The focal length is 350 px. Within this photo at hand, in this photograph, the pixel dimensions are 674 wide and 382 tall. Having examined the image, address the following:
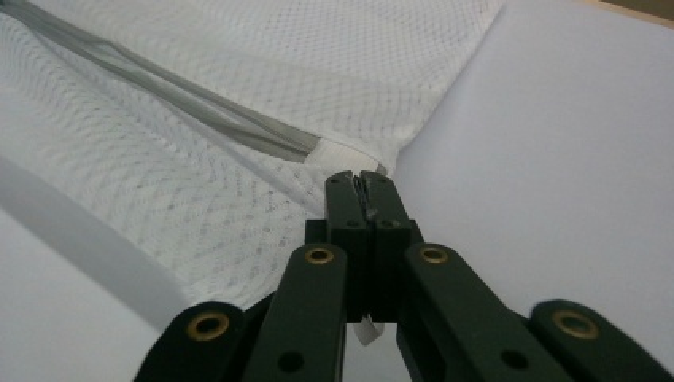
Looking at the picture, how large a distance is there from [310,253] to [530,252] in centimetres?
12.7

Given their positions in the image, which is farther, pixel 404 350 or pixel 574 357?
pixel 404 350

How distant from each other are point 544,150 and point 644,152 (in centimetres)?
6.1

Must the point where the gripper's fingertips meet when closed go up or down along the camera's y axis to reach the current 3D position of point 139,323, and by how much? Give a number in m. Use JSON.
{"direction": "down", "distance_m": 0.043}

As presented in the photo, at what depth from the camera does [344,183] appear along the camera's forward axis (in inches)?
3.92

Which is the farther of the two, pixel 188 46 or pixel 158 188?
pixel 188 46

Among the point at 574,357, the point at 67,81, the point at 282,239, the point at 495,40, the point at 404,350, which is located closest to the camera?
the point at 574,357

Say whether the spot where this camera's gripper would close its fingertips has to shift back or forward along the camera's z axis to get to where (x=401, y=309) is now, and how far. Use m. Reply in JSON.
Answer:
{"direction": "back", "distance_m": 0.036}

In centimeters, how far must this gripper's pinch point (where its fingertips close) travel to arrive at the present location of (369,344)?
5.3

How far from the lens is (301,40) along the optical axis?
0.257 meters

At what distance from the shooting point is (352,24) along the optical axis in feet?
0.898

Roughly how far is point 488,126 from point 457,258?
0.535 ft

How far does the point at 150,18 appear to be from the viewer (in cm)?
25.7

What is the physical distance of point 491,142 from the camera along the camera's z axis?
20.0cm

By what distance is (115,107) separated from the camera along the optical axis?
0.642ft

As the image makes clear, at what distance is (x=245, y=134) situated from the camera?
191mm

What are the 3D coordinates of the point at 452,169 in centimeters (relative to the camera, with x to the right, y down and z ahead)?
(6.2, -1.1, 18.6)

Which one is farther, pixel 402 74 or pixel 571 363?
pixel 402 74

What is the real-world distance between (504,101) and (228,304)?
22.4 cm

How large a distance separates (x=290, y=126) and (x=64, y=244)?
0.117 m

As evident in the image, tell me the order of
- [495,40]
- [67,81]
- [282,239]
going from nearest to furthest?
[282,239], [67,81], [495,40]

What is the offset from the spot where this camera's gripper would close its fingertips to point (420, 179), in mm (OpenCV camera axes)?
(35, -13, 68)

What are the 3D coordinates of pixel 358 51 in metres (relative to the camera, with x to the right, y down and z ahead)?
(0.016, -0.101, 0.251)

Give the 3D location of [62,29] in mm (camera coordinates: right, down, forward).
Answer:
(-189, -111, 237)

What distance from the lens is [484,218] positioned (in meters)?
0.167

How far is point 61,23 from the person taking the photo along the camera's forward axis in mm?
237

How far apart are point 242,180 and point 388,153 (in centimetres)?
7.6
